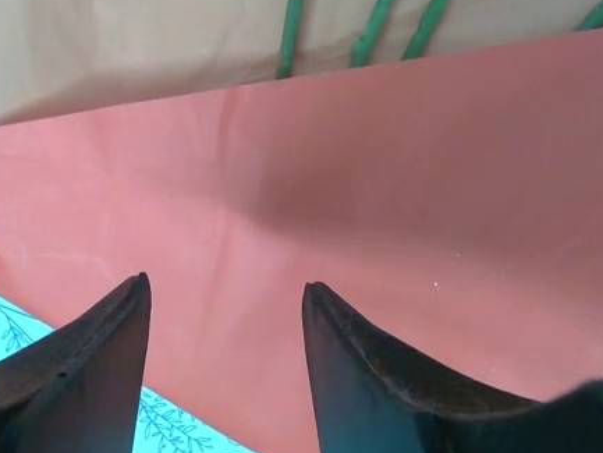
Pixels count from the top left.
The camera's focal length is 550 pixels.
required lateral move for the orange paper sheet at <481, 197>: Right.
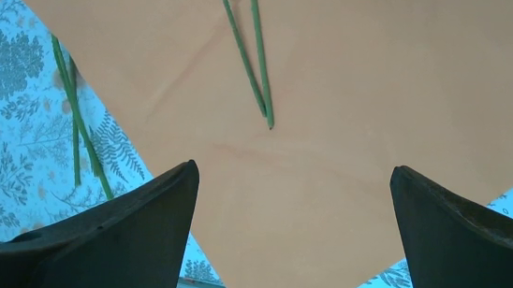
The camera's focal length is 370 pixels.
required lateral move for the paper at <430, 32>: Right.
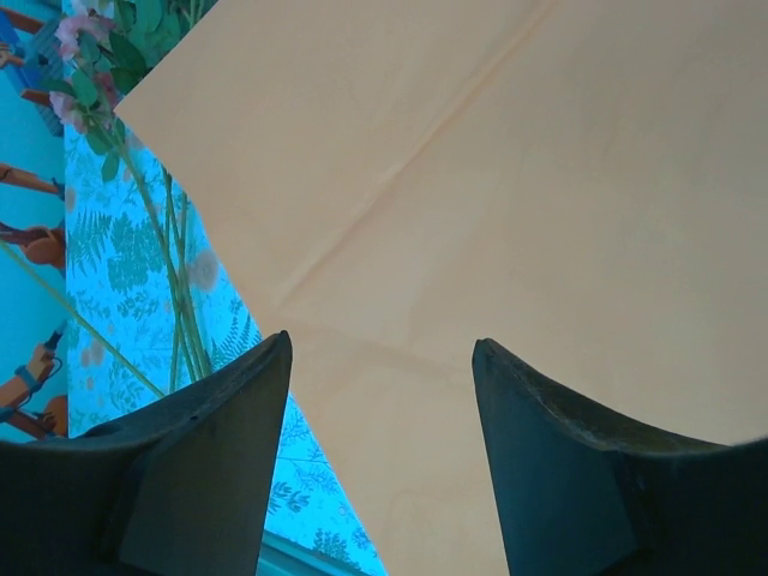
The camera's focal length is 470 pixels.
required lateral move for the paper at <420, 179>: Right.
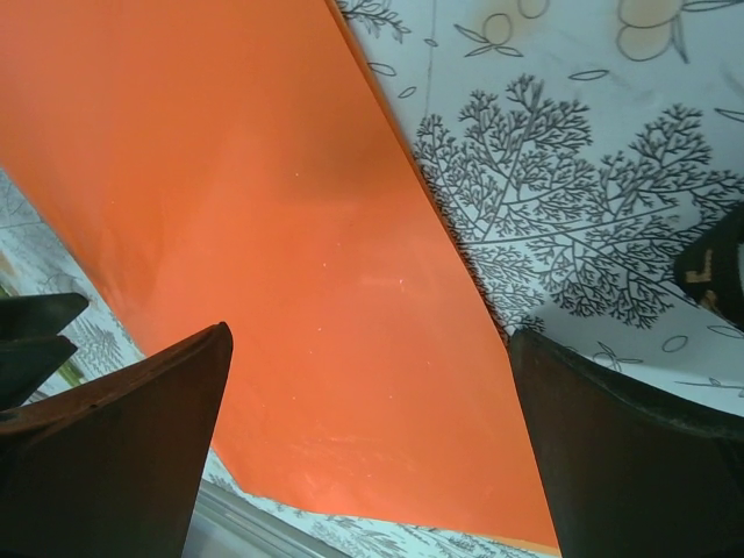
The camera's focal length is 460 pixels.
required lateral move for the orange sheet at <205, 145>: Left.
